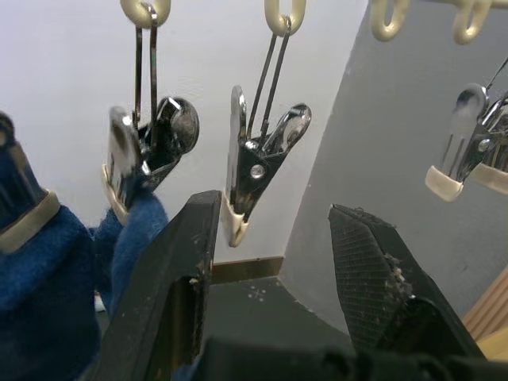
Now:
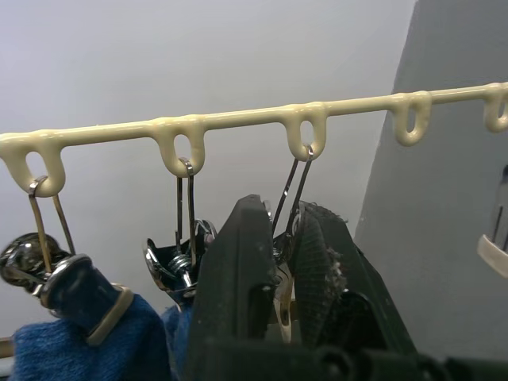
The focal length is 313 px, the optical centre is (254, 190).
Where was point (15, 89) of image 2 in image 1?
out of view
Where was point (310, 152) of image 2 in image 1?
moved
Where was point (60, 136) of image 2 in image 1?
out of view
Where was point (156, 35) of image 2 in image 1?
out of view
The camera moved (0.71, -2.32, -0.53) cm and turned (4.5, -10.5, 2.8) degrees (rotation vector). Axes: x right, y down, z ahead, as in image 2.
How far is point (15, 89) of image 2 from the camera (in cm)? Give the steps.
Same point in image 1: out of view, so can't triangulate
Estimated depth ≈ 65.6 cm
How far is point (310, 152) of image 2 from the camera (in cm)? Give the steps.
Same point in image 1: it moved, so can't triangulate
Estimated depth ≈ 13.9 cm
